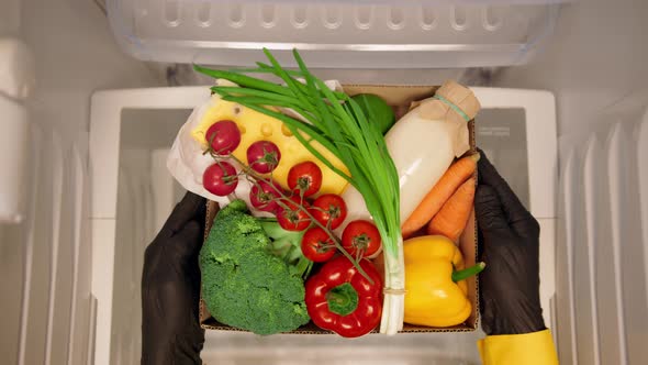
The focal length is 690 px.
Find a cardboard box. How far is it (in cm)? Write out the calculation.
Location: (464, 243)
Endpoints: (297, 333), (470, 122)
Size in the image = sqrt((470 - 297)^2 + (333 - 122)^2) = 273 px
True size: about 30.4 cm
Distance from the camera = focal length * true size / size in the image = 690 * 30.4 / 273 = 76.8 cm
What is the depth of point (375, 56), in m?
0.837
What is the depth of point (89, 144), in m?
0.806
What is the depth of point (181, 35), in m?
0.816
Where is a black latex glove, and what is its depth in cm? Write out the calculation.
Location: (507, 256)
Endpoints: (481, 153), (516, 333)
Size in the image = sqrt((516 - 481)^2 + (333 - 153)^2) = 183 px
True size: about 19.7 cm
Distance from the camera = focal length * true size / size in the image = 690 * 19.7 / 183 = 74.3 cm
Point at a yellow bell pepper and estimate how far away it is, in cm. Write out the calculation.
Location: (436, 281)
Endpoints: (429, 235), (442, 327)
Size in the image = sqrt((442 - 429)^2 + (327 - 235)^2) = 93 px
True size: about 9.5 cm
Distance from the camera = focal length * true size / size in the image = 690 * 9.5 / 93 = 70.5 cm
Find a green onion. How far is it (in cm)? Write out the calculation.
Location: (344, 144)
Endpoints: (265, 50), (401, 327)
Size in the image = sqrt((401 - 265)^2 + (327 - 50)^2) = 309 px
True size: about 30.7 cm
Distance from the camera = focal length * true size / size in the image = 690 * 30.7 / 309 = 68.6 cm
